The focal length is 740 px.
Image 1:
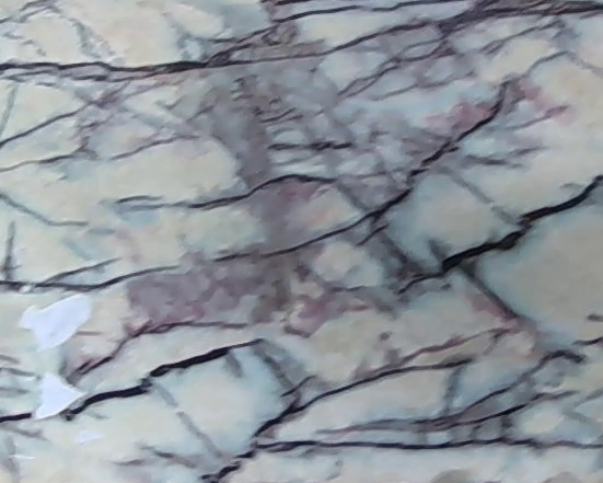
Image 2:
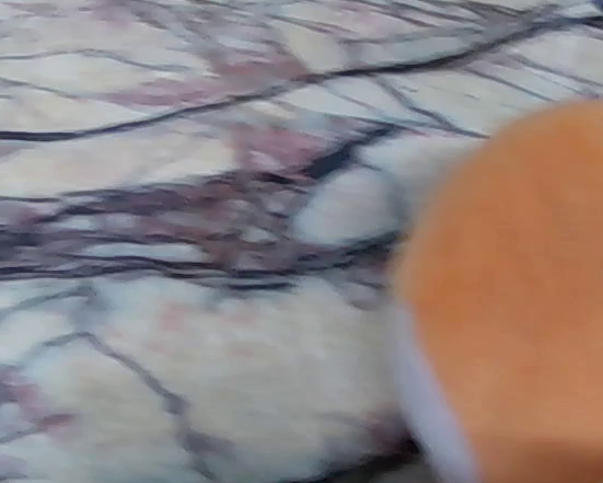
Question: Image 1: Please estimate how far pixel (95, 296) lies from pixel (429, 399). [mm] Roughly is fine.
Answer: 151 millimeters

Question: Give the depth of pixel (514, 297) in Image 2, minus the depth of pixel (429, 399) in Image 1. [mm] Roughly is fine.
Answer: -127 millimeters

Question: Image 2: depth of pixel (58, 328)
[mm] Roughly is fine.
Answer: 229 millimeters

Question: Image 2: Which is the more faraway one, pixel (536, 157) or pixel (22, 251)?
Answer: pixel (22, 251)

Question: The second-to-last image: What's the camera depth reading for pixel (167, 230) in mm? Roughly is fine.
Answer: 328 millimeters

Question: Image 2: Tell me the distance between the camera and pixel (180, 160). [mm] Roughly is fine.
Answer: 286 millimeters

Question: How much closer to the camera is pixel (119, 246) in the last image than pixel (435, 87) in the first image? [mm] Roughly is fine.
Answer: 76 millimeters

